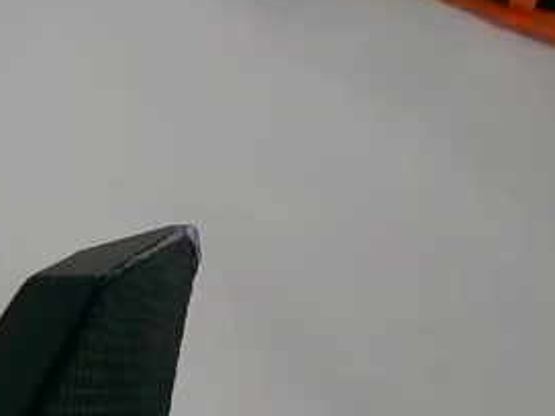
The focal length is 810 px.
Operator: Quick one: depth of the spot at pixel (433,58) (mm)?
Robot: 281 millimeters.
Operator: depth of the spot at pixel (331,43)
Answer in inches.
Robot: 11.4 inches.
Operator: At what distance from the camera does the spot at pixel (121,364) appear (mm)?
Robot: 80 millimeters.
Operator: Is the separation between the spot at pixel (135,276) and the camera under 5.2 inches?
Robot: Yes.
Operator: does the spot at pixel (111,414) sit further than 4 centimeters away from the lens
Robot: Yes.
